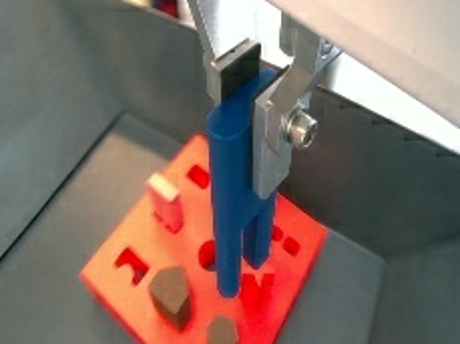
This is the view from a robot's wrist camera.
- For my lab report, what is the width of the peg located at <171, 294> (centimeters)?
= 4.0
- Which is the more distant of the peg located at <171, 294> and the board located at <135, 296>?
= board
